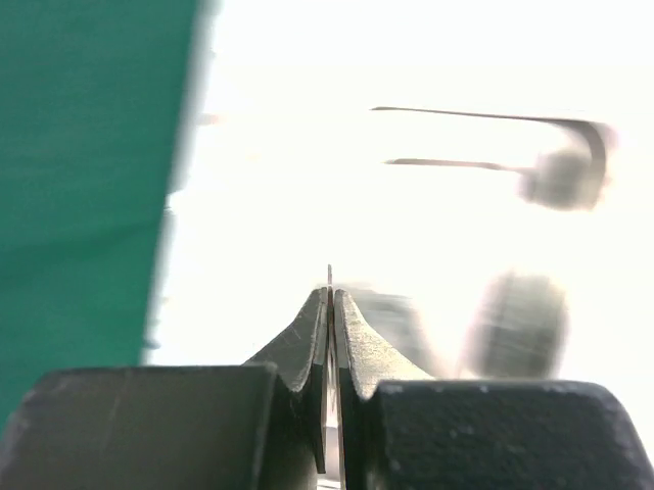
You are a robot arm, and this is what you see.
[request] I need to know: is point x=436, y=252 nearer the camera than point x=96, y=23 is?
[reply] no
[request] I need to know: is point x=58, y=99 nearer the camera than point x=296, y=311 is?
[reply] yes
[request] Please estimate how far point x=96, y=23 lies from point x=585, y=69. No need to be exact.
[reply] Best guess: 25 centimeters.
